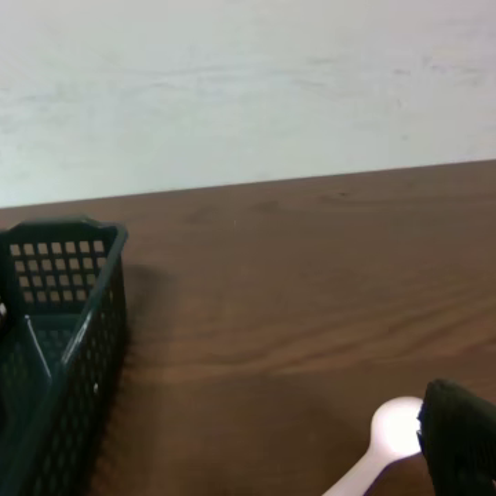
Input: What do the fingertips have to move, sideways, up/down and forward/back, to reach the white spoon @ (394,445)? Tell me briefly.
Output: It's 4.3 in to the right, 5.6 in down and 4.6 in forward.
